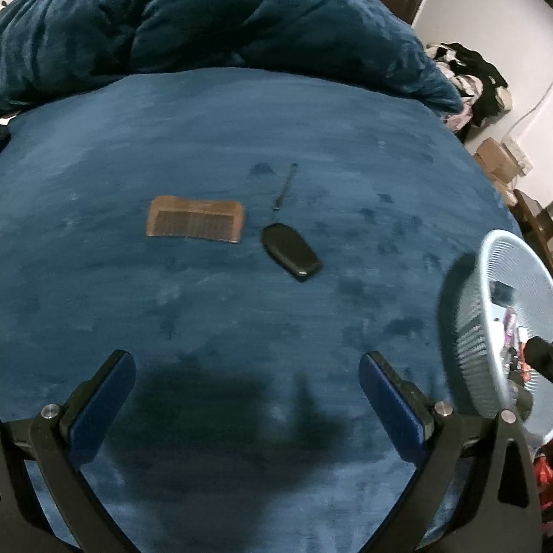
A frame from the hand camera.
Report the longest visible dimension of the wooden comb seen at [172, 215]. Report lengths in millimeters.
Roughly 94 mm

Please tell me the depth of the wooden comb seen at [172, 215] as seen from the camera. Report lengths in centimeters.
Roughly 25.1 cm

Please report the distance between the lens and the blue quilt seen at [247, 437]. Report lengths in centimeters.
Roughly 17.1 cm

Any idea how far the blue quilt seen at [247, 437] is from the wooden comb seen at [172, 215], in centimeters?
Roughly 20.8 cm

